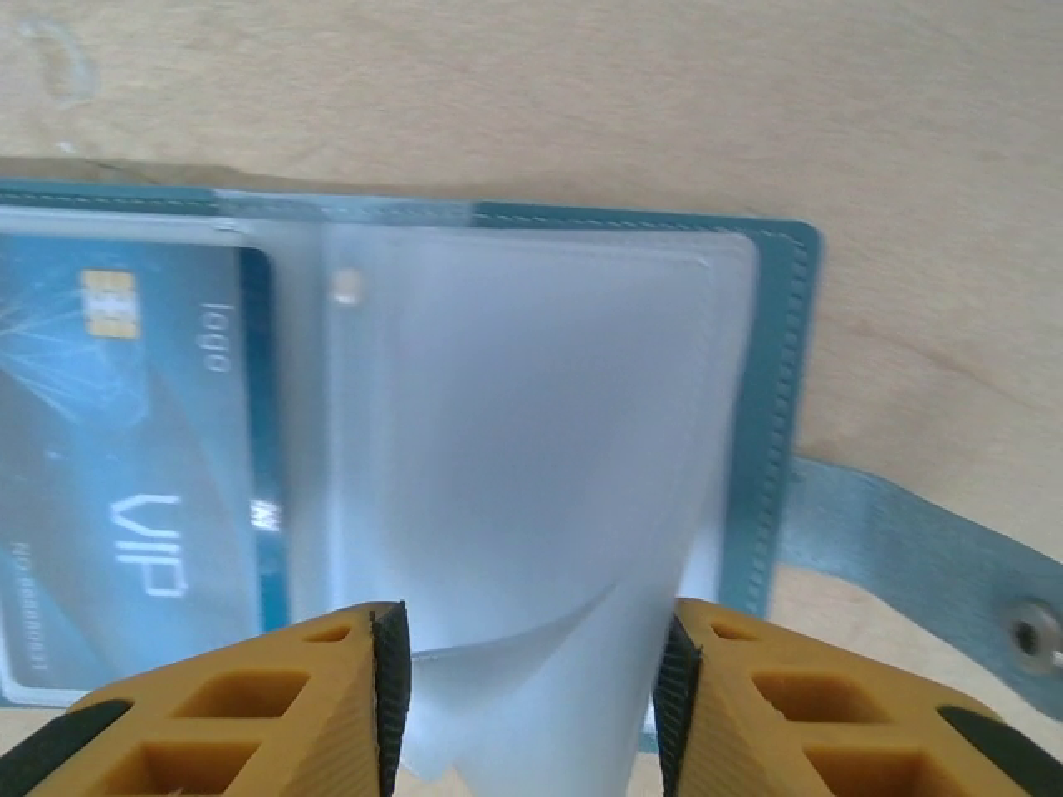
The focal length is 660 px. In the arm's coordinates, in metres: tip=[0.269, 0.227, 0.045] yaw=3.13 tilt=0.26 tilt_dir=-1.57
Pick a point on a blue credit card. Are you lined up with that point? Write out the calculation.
Blue credit card: pixel (142, 547)
Where the gripper would land: (533, 542)
Gap right in the picture: about -0.074 m
Gap up in the picture: about -0.001 m
Picture right, in the arm's axes = (cos(yaw), sin(yaw)) = (cos(3.13), sin(3.13)) = (-1.000, 0.012)
Picture up, in the arm's axes = (-sin(yaw), cos(yaw)) = (-0.012, -1.000)
Move = gap right * picture right + gap up * picture up = -0.074 * (-1.000, 0.012) + (-0.001) * (-0.012, -1.000) = (0.074, 0.000) m
Goal = tip + move = (0.269, 0.227) + (0.074, 0.000) = (0.343, 0.227) m
Length of the move = sqrt(0.074^2 + 0.000^2) = 0.074 m
Lined up (within 0.02 m)? 0.074 >= 0.02, so no
